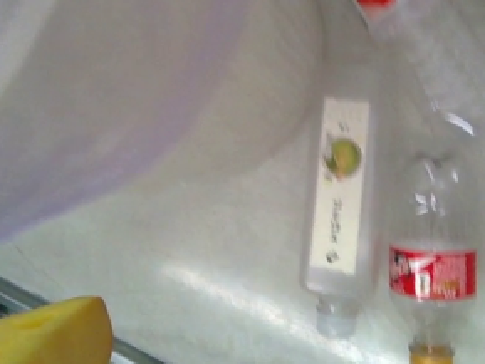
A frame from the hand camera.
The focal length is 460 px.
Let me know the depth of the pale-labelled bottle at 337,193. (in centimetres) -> Approximately 32.8 centimetres.
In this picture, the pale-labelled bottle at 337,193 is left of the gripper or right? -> Right.
